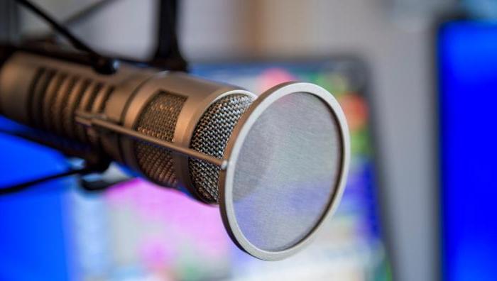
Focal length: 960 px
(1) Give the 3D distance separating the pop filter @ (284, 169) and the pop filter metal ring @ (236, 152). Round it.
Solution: The vector from the pop filter @ (284, 169) to the pop filter metal ring @ (236, 152) has a length of 6 cm.
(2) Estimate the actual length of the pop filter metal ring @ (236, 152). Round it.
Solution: In the real world, the longest dimension of the pop filter metal ring @ (236, 152) is about 10 cm.
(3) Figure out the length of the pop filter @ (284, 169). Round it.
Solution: The physical length of the pop filter @ (284, 169) comes to roughly 10 cm.
